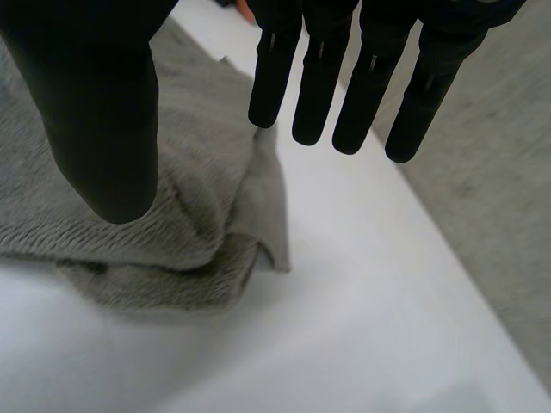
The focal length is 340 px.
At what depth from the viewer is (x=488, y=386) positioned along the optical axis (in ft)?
1.313

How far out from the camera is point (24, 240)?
0.190 m

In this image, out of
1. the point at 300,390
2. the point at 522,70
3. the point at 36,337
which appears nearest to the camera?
the point at 36,337

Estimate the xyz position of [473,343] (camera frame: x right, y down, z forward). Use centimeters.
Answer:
(26.2, 18.2, 43.6)

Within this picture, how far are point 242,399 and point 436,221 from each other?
1.597 feet

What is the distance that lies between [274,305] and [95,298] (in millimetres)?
134

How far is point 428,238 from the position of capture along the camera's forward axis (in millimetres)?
534

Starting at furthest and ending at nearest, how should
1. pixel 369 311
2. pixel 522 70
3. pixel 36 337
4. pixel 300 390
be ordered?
1. pixel 522 70
2. pixel 369 311
3. pixel 300 390
4. pixel 36 337

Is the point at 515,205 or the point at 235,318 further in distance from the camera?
the point at 515,205

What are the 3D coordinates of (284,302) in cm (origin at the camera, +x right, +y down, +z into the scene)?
(1.0, 8.3, 28.6)

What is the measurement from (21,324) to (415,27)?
0.678 meters

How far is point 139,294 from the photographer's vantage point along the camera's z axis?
214mm

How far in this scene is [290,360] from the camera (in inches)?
10.13

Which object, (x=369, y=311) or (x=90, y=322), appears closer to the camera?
(x=90, y=322)

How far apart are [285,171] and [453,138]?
1.109 feet

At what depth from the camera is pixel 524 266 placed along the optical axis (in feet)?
1.644

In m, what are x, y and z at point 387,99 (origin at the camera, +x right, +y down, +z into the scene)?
(0.217, -0.196, 0.635)

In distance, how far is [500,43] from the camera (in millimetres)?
505

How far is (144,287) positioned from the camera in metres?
0.217

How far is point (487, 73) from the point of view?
1.701 ft

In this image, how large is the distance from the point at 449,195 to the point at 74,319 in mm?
565

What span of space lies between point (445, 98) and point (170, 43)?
17.48 inches
